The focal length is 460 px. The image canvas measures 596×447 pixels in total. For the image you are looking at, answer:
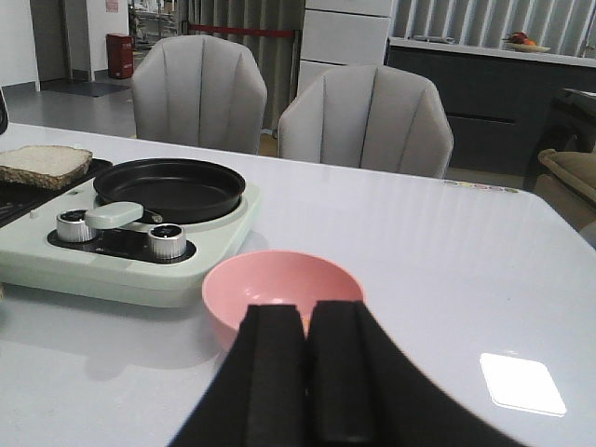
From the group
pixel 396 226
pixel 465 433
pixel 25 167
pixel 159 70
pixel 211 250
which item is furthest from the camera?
pixel 159 70

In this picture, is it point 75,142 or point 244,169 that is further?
point 75,142

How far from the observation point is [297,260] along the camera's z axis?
0.43 meters

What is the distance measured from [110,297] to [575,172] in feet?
4.74

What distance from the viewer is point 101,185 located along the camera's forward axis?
506mm

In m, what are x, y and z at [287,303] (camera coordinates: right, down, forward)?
(-0.008, 0.083, 0.419)

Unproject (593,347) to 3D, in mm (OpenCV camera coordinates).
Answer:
(283, 128, 439)

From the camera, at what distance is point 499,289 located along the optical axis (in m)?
0.53

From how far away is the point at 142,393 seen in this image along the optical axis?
336mm

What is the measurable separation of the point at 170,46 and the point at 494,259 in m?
1.47

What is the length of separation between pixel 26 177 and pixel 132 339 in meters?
0.25

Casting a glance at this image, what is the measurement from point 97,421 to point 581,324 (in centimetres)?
45.7

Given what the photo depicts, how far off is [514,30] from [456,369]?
368.3 centimetres

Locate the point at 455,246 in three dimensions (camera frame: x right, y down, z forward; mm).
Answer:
(216, 45, 621)

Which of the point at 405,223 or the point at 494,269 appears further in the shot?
the point at 405,223

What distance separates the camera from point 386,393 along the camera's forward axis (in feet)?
0.25

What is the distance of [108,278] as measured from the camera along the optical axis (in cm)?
38.2

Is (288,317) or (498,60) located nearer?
(288,317)

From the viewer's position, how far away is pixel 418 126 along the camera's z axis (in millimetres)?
1244

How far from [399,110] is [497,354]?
96.5 centimetres

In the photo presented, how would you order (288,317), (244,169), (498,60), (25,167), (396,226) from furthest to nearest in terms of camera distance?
(498,60) → (244,169) → (396,226) → (25,167) → (288,317)

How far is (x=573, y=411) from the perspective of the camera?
0.36 meters

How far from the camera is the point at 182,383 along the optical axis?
348mm
